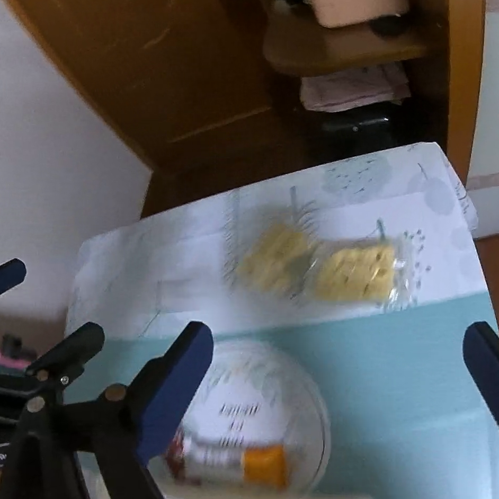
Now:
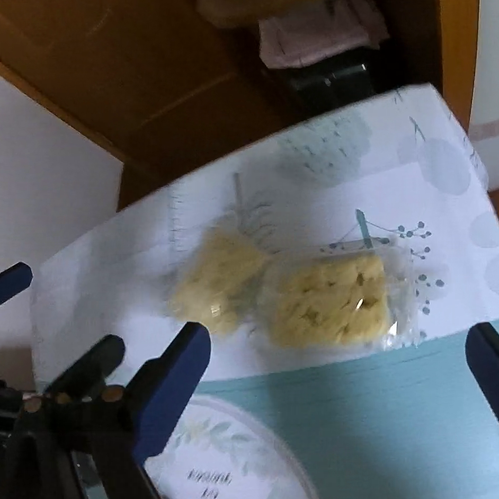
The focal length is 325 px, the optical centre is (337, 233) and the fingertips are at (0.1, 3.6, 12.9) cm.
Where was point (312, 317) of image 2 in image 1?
[344, 279]
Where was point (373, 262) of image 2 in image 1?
[387, 247]
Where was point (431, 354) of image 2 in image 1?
[420, 314]
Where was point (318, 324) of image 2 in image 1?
[348, 284]
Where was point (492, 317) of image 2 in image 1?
[463, 293]
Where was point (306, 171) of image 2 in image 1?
[345, 191]
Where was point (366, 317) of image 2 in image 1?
[380, 281]
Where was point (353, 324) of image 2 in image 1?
[371, 285]
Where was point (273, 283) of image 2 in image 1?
[321, 256]
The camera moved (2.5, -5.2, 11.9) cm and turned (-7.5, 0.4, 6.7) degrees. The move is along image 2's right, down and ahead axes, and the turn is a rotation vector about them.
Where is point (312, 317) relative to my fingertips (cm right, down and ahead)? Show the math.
In image 1: (344, 279)
Lens distortion: small
With the camera's turn undone = (344, 279) rotated by (7.5, -0.4, -6.7) degrees = (344, 235)
Parallax in y = 235 - 317 = -82 px
Pixels from centre = 235 - 233 = 2 px
Depth = (focal length * move down - pixels from centre * move ahead) / parallax = (325 * (-5.2) - 2 * 11.9) / (-82) = (-1690 - 23.8) / (-82) = -1713.8 / (-82) = 20.9 cm
Right of the camera ≈ -1.6 cm
Down from the camera ≈ 5.6 cm
Offset = (right, down, depth) - fingertips = (-1.6, 5.6, 20.9) - (0.1, 3.6, 12.9) = (-1.7, 2.0, 8.0) cm
Is that point where the fingertips would close? no
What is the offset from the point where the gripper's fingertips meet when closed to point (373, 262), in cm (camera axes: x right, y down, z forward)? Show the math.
In image 1: (387, 247)
Lens distortion: small
With the camera's turn undone = (387, 247) rotated by (7.5, -0.4, -6.7) degrees = (384, 199)
Parallax in y = 199 - 262 = -63 px
Pixels from centre = 199 - 233 = -34 px
Depth = (focal length * move down - pixels from centre * move ahead) / parallax = (325 * (-5.2) - (-34) * 11.9) / (-63) = (-1690 - (-404.6)) / (-63) = -1285.4 / (-63) = 20.4 cm
Right of the camera = (x - centre x) * depth / focal length = (373 - 337) * 20.4 / 325 = 2.3 cm
Down from the camera = (y - centre y) * depth / focal length = (262 - 233) * 20.4 / 325 = 1.8 cm
Offset = (right, down, depth) - fingertips = (2.3, 1.8, 20.4) - (0.1, 3.6, 12.9) = (2.2, -1.8, 7.5) cm
Is that point where the fingertips would close? no
